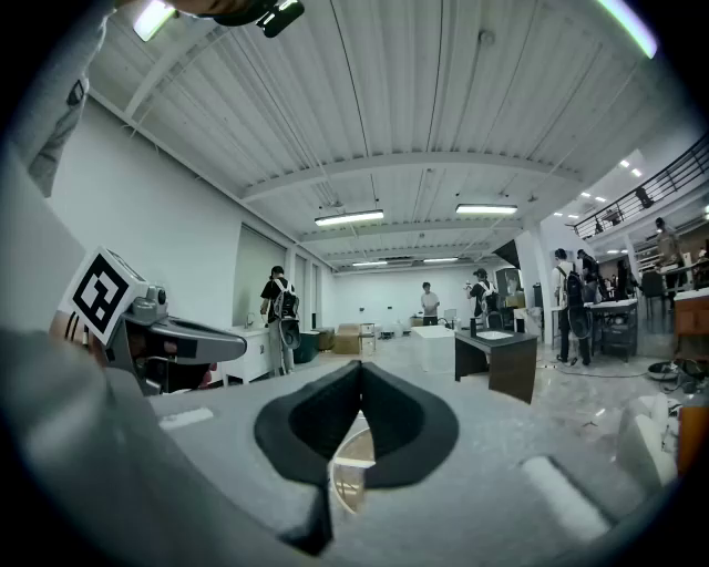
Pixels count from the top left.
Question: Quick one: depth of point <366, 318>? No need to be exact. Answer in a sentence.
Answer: From the viewpoint of this photo, point <366, 318> is 5.8 m away.

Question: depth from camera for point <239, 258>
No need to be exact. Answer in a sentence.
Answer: From the look of it, point <239, 258> is 2.7 m from the camera.

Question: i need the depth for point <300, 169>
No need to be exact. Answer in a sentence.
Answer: Measured from the camera, point <300, 169> is 2.1 m away.

